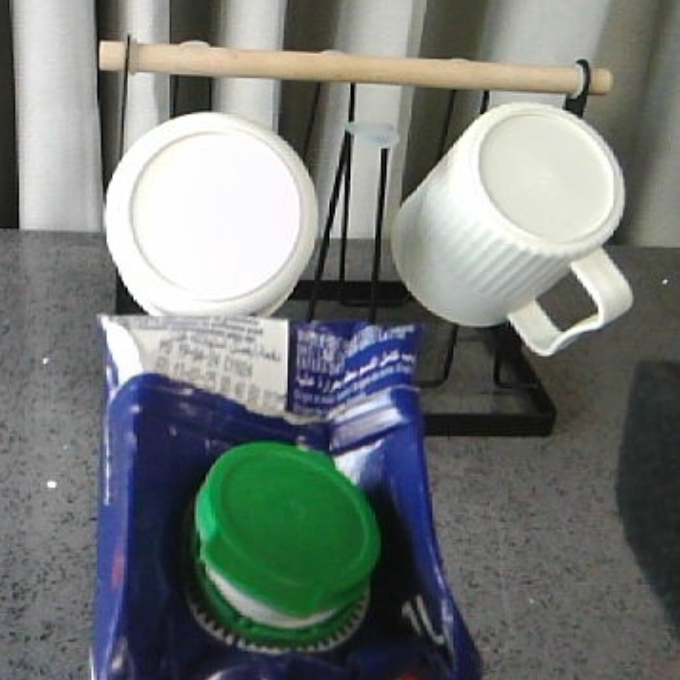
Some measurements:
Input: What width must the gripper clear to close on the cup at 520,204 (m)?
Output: 0.10 meters
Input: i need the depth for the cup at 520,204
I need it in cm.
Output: 39 centimeters
